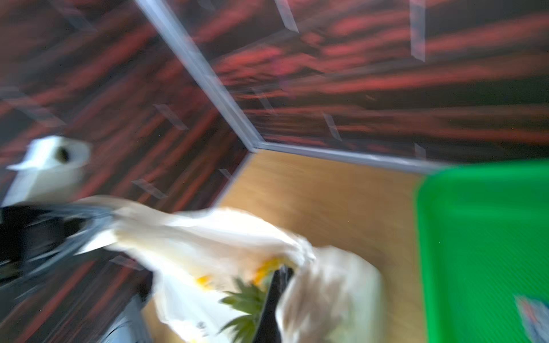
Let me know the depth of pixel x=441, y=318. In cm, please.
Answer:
27.0 centimeters.
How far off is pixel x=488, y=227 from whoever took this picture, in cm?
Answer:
35.1 centimeters.
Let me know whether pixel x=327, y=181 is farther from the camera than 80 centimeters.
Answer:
No.
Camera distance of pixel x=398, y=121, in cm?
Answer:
45.2 centimeters.
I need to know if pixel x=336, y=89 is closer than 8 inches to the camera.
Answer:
No.
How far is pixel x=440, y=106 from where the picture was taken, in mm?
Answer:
376 millimeters.
